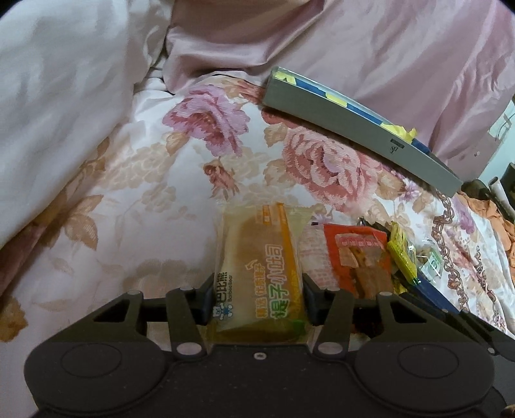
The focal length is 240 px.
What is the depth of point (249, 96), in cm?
28.1
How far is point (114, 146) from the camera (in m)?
0.204
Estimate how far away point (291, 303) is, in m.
0.111
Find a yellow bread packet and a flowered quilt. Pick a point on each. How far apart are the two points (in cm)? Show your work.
Yellow bread packet: pixel (258, 276), depth ≈ 12.0 cm
Flowered quilt: pixel (131, 222), depth ≈ 18.2 cm
Gap in the image plane ≈ 11.0 cm
Depth gap = 18.2 - 12.0 = 6.2 cm
Total distance = √(gap in the image plane² + depth gap²) = √(11.0² + 6.2²) = 12.6 cm
